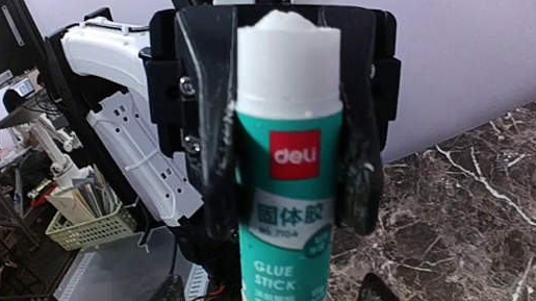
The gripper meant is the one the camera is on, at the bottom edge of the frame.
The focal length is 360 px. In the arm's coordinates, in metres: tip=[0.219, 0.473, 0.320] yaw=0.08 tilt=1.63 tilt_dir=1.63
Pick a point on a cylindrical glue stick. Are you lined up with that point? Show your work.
Cylindrical glue stick: at (287, 101)
Spot straight below the gripper: (271, 291)
Offset right in the image ~ 0.026 m
Offset up in the image ~ -0.005 m (measured parallel to the ground, though from here the point appears above the landing spot)
Image right, in the arm's axes = (cos(yaw), sin(yaw)) = (cos(0.08), sin(0.08)) = (0.997, 0.080)
Image up, in the arm's axes = (-sin(yaw), cos(yaw)) = (-0.080, 0.997)
Move = offset right * image right + offset up * image up = 0.026 * (0.997, 0.080) + (-0.005) * (-0.080, 0.997) = (0.026, -0.003) m
New position = tip + move = (0.219, 0.473) + (0.026, -0.003) = (0.245, 0.470) m
Length of the move = sqrt(0.026**2 + (-0.003)**2) = 0.026 m
Lined up (within 0.02 m)? 0.026 >= 0.02, so no
